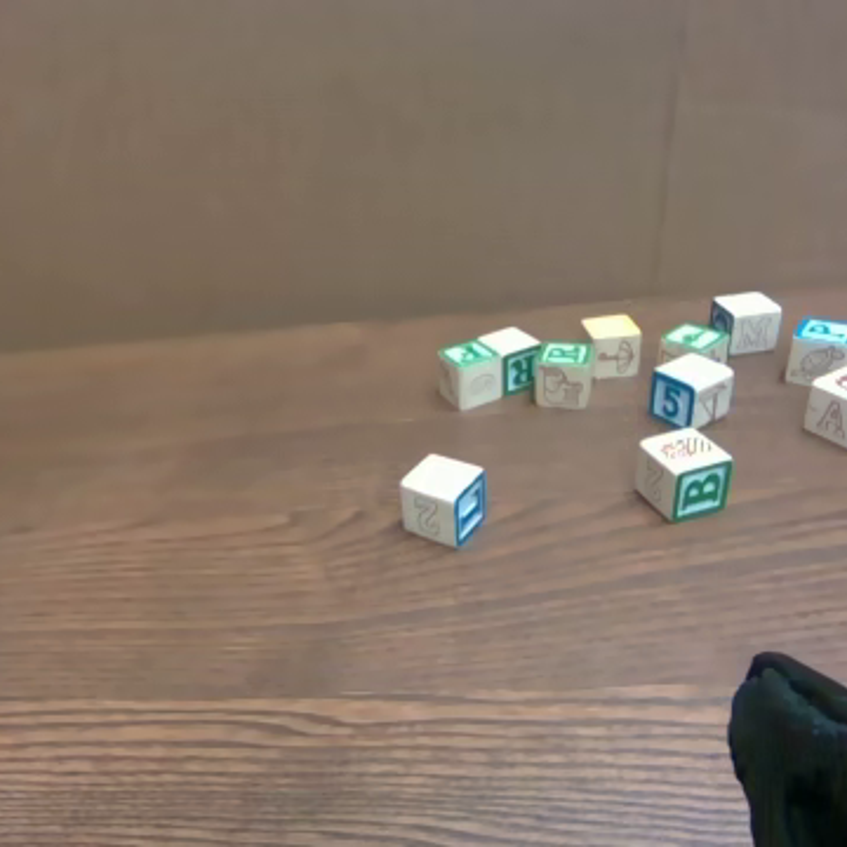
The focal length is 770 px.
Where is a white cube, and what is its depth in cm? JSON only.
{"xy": [742, 314], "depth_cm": 48.2}
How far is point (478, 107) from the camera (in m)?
0.55
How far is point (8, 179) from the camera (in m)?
0.64
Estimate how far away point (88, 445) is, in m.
0.51
